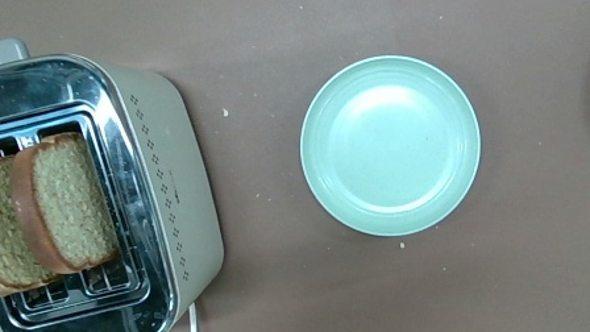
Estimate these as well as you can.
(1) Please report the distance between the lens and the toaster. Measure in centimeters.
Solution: Maybe 41.9 cm.
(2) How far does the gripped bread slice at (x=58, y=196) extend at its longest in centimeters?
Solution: close to 10.0 cm
